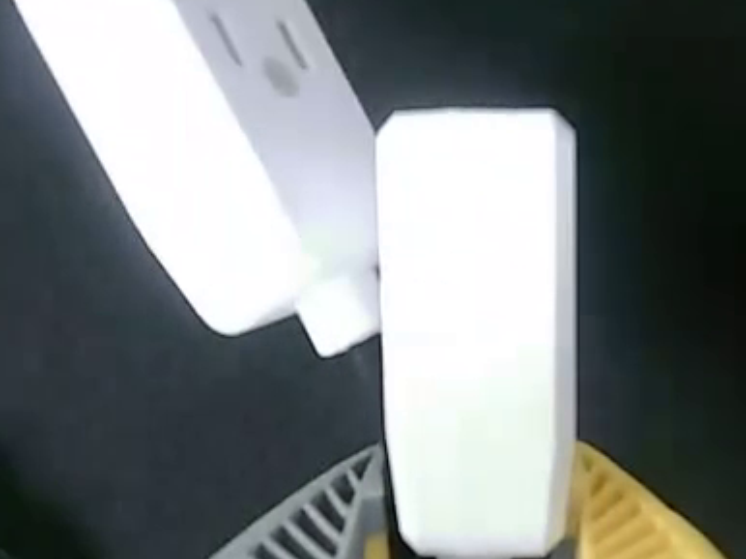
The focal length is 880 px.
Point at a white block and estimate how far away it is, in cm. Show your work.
Pixel: (476, 192)
Edges: (476, 111), (476, 556)
Apparent size = 556 − 111 = 445 px
True size ≈ 5.1 cm
Distance from the camera = focal length × true size ÷ apparent size = 880 × 5.1 ÷ 445 = 10.1 cm
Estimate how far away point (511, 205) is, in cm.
9.5
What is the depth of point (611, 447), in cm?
16.8
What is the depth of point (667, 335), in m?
0.164
